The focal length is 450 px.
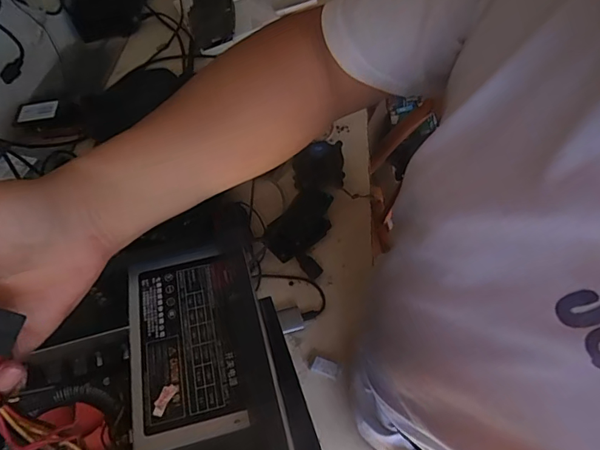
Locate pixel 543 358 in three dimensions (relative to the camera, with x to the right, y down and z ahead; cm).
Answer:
(13.0, 7.2, 24.3)

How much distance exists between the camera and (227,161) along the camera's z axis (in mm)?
316

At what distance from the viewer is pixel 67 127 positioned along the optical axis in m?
0.93

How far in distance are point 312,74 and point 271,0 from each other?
2.963 ft

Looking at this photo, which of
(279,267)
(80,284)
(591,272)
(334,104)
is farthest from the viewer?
(279,267)

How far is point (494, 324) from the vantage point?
0.27 meters

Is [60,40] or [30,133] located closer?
[30,133]

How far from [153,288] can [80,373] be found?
0.584 feet

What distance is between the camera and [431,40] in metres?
0.29

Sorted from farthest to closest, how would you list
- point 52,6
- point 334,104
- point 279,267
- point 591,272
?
point 52,6, point 279,267, point 334,104, point 591,272

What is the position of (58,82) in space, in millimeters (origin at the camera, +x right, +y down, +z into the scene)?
(-535, -316, 1005)

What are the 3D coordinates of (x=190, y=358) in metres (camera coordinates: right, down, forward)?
(-0.073, 0.089, 0.303)

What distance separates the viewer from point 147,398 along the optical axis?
28.8cm

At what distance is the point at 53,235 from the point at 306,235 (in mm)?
526

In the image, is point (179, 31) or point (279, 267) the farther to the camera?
point (179, 31)

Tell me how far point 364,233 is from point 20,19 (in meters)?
0.77

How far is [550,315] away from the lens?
23.6 cm

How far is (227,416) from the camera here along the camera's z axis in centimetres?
27.9

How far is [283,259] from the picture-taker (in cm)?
72.6

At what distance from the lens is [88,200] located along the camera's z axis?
0.25 metres

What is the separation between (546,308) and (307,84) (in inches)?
8.47

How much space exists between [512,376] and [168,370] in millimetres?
213

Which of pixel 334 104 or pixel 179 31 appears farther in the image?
pixel 179 31
